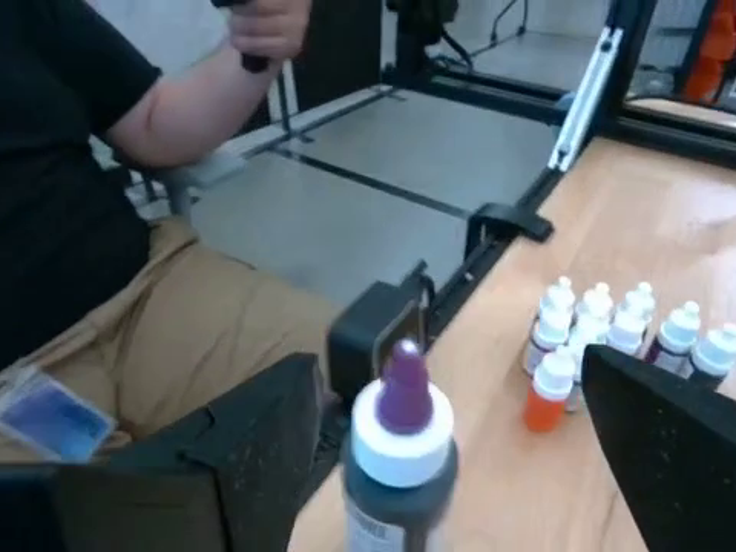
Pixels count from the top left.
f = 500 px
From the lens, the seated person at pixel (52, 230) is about 506 mm away.
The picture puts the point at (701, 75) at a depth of 2002 mm.
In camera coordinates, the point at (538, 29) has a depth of 4334 mm.
